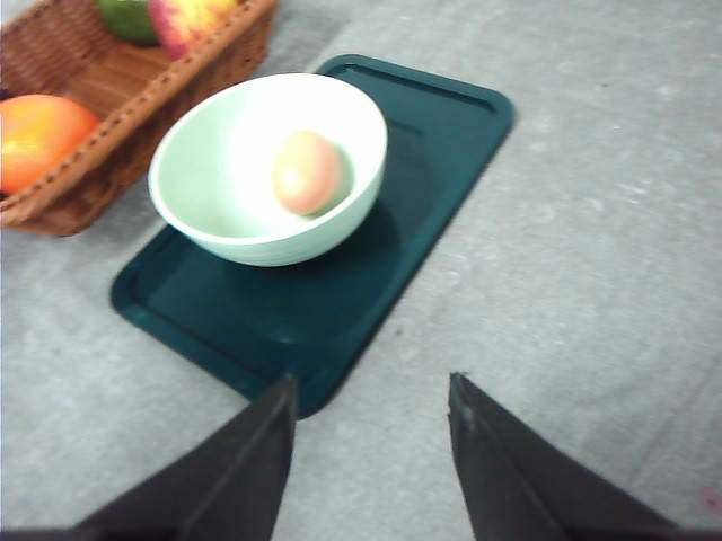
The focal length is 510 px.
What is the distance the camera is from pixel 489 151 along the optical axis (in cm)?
33.8

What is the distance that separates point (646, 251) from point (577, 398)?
9.9 cm

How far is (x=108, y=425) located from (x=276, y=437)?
0.720 feet

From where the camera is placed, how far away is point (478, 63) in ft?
1.309

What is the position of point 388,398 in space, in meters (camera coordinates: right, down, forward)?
(0.009, 0.067, 0.264)

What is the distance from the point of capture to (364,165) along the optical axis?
1.004 ft

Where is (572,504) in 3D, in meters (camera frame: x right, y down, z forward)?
(0.028, 0.033, 0.072)

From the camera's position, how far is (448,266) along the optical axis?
0.302 metres

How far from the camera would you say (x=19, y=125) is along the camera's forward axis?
32.1 centimetres

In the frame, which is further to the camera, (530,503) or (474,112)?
(474,112)

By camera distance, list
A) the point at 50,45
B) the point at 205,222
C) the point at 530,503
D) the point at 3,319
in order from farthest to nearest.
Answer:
the point at 50,45
the point at 3,319
the point at 205,222
the point at 530,503

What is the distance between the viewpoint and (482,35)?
0.417 metres

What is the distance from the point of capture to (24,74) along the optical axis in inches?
16.44

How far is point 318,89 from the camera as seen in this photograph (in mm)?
322

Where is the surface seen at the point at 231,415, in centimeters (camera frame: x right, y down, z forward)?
(-7.3, 7.7, 27.1)

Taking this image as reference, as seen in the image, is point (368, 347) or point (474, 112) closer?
point (368, 347)

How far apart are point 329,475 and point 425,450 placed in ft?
0.157

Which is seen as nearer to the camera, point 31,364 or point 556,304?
point 556,304

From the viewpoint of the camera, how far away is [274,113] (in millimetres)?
333

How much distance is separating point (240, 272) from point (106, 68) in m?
0.271

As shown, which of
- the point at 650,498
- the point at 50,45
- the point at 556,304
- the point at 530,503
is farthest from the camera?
the point at 50,45

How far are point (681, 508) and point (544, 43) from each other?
334 millimetres

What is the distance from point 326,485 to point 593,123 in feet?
0.936
